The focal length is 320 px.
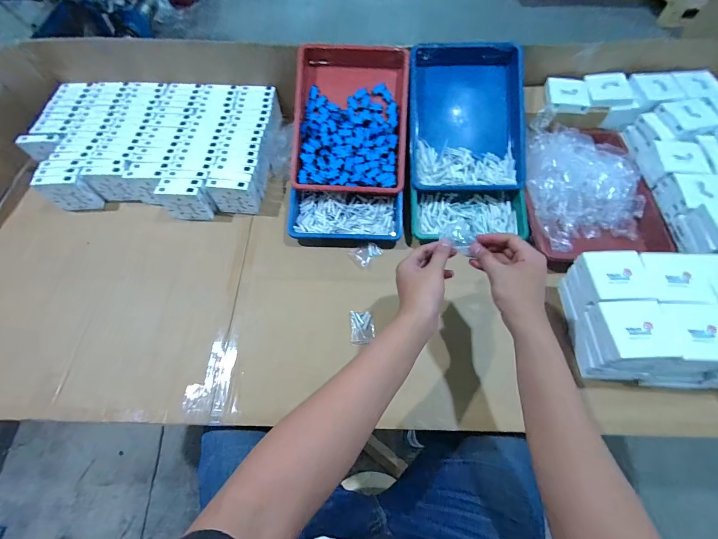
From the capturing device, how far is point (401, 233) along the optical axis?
2.167 feet

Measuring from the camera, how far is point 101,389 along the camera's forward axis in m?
0.546

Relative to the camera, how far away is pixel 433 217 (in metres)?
0.674

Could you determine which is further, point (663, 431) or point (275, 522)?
point (663, 431)

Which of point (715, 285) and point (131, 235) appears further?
point (131, 235)

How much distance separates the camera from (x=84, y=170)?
0.661m

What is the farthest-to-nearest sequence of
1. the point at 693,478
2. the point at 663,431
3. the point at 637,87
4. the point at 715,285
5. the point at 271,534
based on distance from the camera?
1. the point at 693,478
2. the point at 637,87
3. the point at 663,431
4. the point at 715,285
5. the point at 271,534

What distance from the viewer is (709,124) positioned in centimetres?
64.7

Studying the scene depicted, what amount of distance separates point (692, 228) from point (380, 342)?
0.632 metres

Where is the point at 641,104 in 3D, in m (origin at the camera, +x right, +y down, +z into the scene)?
(0.615, -0.359, 0.687)

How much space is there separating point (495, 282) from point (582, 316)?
224 millimetres

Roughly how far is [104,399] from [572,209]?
955 mm

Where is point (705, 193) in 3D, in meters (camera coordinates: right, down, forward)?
(0.643, -0.141, 0.586)

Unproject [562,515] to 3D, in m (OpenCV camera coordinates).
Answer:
(0.215, 0.260, 0.333)

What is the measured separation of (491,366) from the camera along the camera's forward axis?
1.806ft

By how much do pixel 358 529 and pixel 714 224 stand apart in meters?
0.746

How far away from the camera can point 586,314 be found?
0.519 m

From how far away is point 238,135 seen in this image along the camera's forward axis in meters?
0.712

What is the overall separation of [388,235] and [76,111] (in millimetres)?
792

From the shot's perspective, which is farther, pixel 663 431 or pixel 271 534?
pixel 663 431

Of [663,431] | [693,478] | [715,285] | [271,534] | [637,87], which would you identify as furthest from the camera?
[693,478]

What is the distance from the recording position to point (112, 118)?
0.739 metres

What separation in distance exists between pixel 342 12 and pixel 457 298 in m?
2.512
